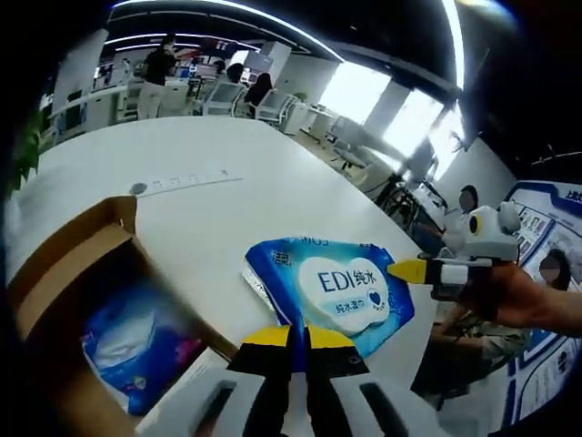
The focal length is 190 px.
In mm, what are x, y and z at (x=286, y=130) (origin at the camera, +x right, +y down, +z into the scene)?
(-251, -2063, 3326)

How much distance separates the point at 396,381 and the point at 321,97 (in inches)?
200.92

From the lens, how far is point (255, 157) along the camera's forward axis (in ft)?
1.80

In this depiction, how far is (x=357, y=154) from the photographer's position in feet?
8.54

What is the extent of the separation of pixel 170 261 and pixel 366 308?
25.2 cm

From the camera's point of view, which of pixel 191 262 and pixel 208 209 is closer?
pixel 191 262

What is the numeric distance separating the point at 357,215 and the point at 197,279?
1.502 feet

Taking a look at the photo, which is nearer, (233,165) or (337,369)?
(337,369)

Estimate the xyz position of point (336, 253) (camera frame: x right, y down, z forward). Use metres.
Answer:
(0.032, 0.015, 0.164)

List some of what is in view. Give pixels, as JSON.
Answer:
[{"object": "open cardboard shoe box", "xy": [69, 263]}]

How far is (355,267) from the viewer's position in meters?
0.17

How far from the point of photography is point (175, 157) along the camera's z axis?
395 mm

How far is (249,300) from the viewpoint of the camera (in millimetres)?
240

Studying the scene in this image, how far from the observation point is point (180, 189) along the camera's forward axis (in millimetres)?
326

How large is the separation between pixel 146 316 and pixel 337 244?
0.19 meters

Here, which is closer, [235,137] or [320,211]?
[320,211]

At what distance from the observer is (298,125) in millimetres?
3418

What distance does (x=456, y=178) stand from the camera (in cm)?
273.2
